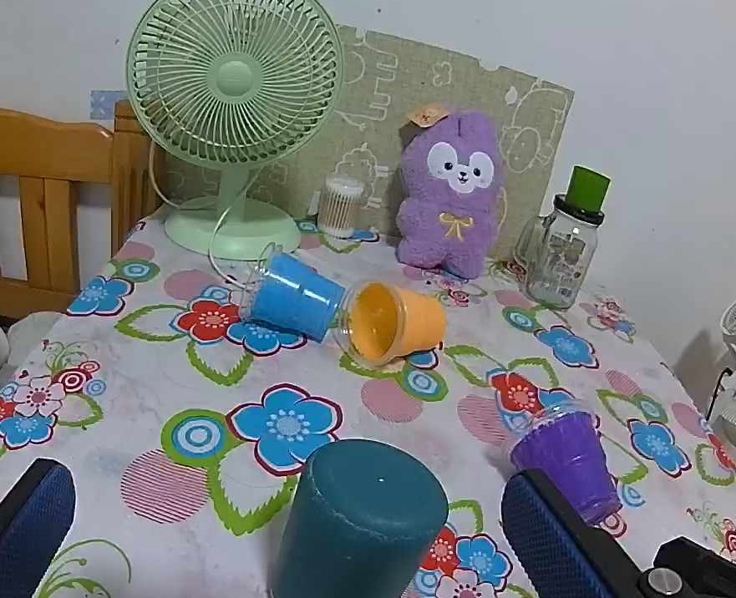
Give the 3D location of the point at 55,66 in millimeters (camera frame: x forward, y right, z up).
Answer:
(587, -437, 347)

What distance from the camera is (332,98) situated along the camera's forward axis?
0.503 metres

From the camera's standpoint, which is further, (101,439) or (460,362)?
(460,362)

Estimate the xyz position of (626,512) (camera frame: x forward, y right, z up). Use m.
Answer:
(0.357, 0.219, -0.169)

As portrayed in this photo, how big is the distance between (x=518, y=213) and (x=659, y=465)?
1.465ft

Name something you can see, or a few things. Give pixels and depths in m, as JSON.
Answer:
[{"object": "dark teal cup", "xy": [355, 539], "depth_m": 0.181}, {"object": "orange cup", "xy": [393, 320], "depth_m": 0.448}, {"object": "flowered tablecloth", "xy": [196, 402], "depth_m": 0.360}, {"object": "green fan", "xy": [235, 101], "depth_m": 0.454}, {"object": "blue cup", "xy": [294, 296], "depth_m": 0.444}]

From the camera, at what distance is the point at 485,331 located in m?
0.567

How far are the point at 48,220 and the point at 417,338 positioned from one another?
0.593 m

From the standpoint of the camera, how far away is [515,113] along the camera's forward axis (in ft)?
2.260

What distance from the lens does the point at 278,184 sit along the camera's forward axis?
716 millimetres

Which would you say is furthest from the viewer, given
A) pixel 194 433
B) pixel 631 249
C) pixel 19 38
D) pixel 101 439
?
pixel 631 249

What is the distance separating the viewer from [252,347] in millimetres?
439

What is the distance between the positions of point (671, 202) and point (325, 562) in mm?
832

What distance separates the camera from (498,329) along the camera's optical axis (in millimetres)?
578

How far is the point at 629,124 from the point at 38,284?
3.246 feet

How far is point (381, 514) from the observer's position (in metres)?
0.186

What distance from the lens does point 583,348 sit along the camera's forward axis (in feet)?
1.926

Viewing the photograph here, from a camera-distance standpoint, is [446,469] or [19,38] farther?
[19,38]
